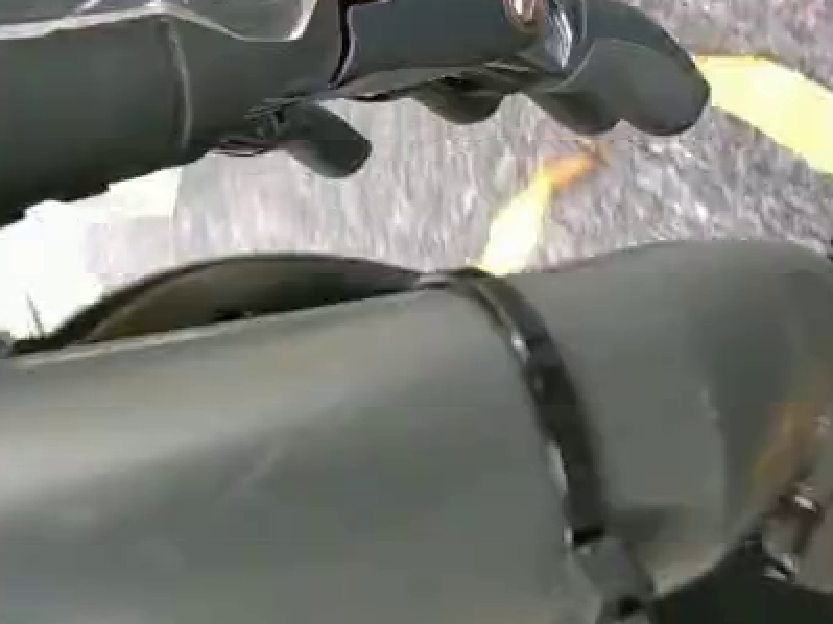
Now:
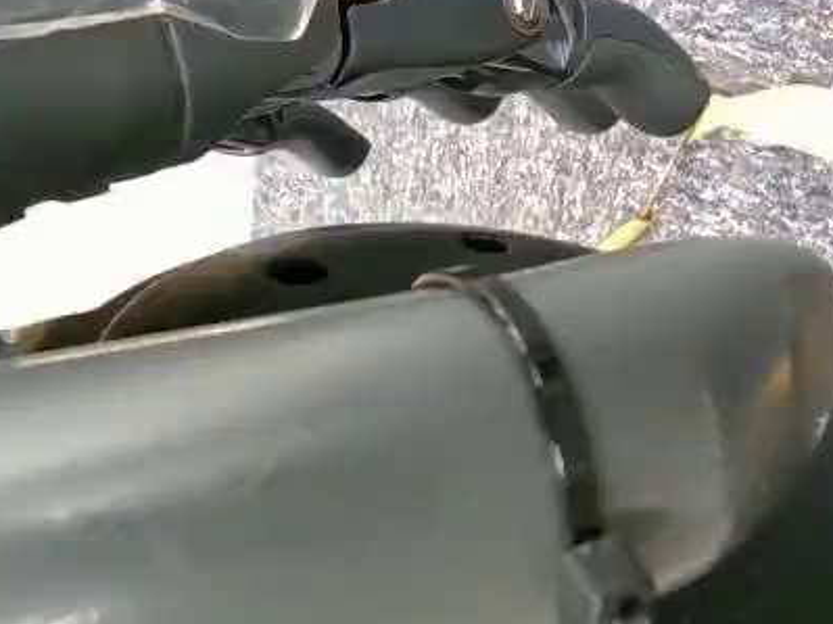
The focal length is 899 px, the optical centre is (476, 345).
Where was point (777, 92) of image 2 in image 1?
[744, 63]
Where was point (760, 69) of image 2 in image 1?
[732, 36]
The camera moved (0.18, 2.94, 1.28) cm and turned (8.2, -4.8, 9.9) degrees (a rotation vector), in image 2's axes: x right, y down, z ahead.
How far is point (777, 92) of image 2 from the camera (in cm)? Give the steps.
Match in image 1: (744, 63)
Lens distortion: small
With the camera's turn undone = (744, 63) rotated by (-8.2, 4.8, -9.9) degrees = (775, 146)
Shift in y = 146 - 92 = 54 px
Pixels from centre = 146 - 345 = -199 px
Depth = (focal length · move down - pixels from centre · move ahead) / shift = (899 · 2.94 - (-199) · 1.28) / 54 = (2643.06 - (-254.72)) / 54 = 2897.78 / 54 = 53.7 cm
